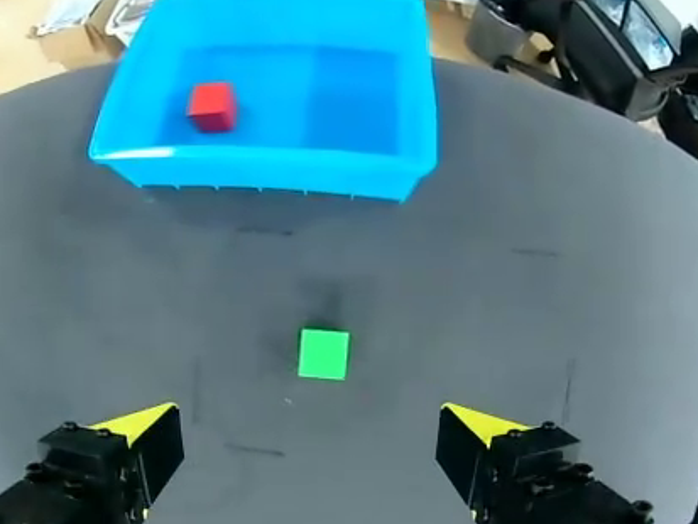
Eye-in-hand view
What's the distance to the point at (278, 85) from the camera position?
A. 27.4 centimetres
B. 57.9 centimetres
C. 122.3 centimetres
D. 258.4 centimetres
A
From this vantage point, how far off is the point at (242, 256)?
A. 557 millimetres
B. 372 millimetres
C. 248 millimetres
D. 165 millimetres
C
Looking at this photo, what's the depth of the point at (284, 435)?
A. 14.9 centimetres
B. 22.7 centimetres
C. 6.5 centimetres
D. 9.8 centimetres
B
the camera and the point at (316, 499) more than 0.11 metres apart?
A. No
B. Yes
B
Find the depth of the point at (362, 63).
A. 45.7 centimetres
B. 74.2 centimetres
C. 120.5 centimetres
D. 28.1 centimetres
D
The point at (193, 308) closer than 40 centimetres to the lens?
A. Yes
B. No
A
